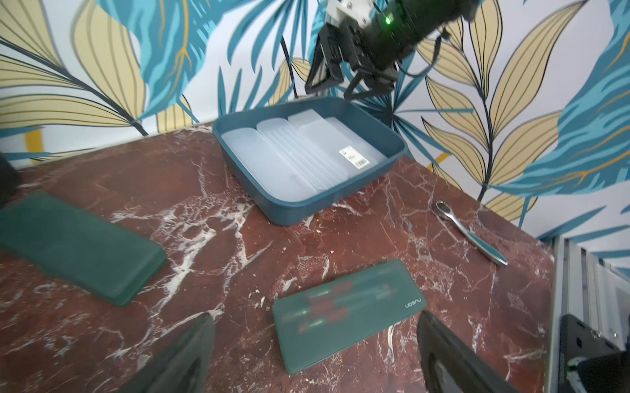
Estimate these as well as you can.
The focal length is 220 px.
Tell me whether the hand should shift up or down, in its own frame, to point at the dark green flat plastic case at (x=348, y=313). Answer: down
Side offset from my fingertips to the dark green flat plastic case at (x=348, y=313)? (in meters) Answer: right 0.041 m
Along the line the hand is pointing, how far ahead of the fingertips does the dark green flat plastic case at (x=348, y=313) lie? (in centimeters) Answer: 11.7 cm
